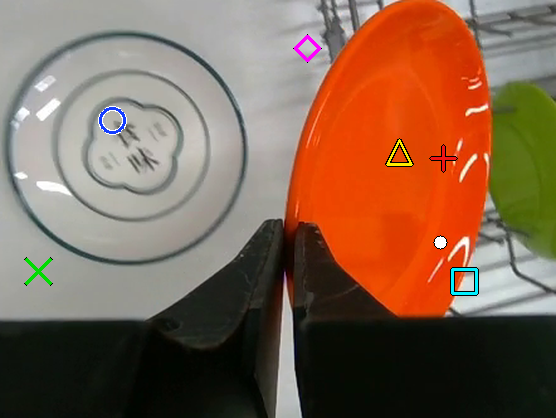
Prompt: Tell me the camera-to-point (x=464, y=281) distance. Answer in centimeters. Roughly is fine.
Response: 51

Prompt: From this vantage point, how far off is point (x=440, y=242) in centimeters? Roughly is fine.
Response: 23

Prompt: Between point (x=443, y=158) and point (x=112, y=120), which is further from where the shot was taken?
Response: point (x=112, y=120)

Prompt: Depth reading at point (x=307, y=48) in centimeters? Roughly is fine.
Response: 46

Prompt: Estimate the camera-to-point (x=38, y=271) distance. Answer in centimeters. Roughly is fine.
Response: 46

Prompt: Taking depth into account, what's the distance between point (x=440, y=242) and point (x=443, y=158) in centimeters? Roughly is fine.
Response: 4

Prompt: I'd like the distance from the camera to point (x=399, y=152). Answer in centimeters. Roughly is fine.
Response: 20

